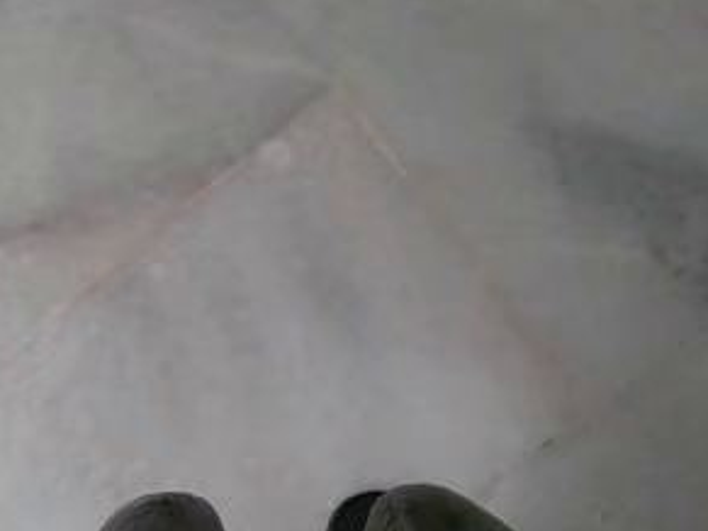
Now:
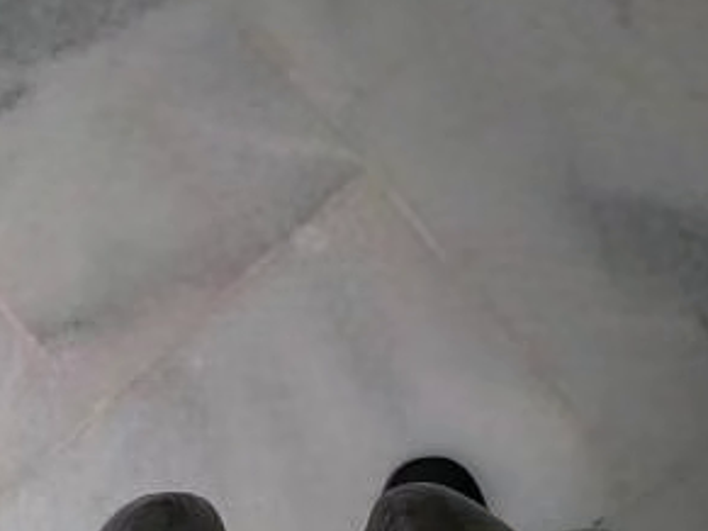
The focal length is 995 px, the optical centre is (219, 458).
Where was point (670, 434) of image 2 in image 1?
[618, 360]
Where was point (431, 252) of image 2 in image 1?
[394, 171]
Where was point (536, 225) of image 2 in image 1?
[497, 150]
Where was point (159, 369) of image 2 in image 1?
[118, 275]
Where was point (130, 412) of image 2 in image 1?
[86, 317]
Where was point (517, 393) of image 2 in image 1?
[472, 314]
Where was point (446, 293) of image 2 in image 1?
[407, 212]
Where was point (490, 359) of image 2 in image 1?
[447, 279]
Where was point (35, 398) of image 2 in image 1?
out of view
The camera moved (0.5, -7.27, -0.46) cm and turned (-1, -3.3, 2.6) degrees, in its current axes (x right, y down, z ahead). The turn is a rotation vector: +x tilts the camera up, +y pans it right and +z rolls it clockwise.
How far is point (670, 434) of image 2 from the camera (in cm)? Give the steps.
In image 1: (618, 360)
Lens distortion: small
With the camera's turn undone = (618, 360) rotated by (1, 3.3, -2.6) degrees = (682, 320)
Disparity in y = 320 − 434 = -114 px
Pixels from centre = 320 − 458 = -138 px
Depth = (focal length × move down − pixels from centre × move ahead) ÷ disparity = (995 × (-7.27) − (-138) × (-0.46)) ÷ (-114) = (-7233.65 − 63.48) ÷ (-114) = -7297.13 ÷ (-114) = 64.0 cm
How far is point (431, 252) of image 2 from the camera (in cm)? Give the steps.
In image 1: (394, 171)
Lens distortion: small
With the camera's turn undone = (394, 171) rotated by (1, 3.3, -2.6) degrees = (441, 140)
Disparity in y = 140 − 252 = -112 px
Pixels from centre = 140 − 458 = -318 px
Depth = (focal length × move down − pixels from centre × move ahead) ÷ disparity = (995 × (-7.27) − (-318) × (-0.46)) ÷ (-112) = (-7233.65 − 146.28) ÷ (-112) = -7379.93 ÷ (-112) = 65.9 cm
